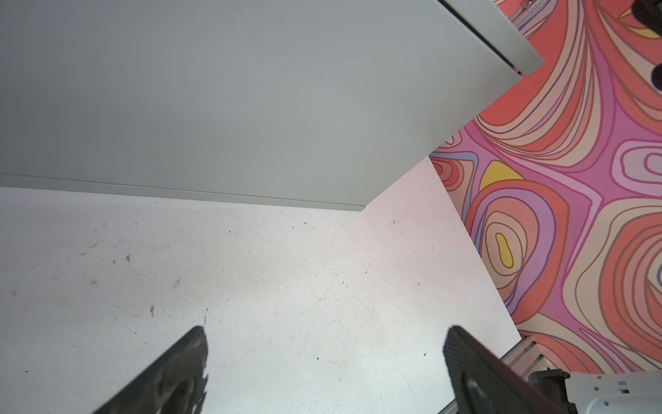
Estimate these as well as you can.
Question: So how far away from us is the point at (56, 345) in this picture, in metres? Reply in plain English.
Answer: The estimated depth of the point at (56, 345) from the camera is 0.224 m.

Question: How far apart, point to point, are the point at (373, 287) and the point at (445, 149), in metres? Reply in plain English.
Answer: The direct distance between the point at (373, 287) and the point at (445, 149) works out to 0.624 m.

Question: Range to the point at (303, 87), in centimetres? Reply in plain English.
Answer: From the viewpoint of this photo, the point at (303, 87) is 23.5 cm away.

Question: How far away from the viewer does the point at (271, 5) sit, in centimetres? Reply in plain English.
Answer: The distance from the camera to the point at (271, 5) is 17.2 cm.

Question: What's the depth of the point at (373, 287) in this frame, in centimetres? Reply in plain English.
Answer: The point at (373, 287) appears at a camera distance of 45.7 cm.

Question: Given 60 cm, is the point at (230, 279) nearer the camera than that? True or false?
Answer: True.

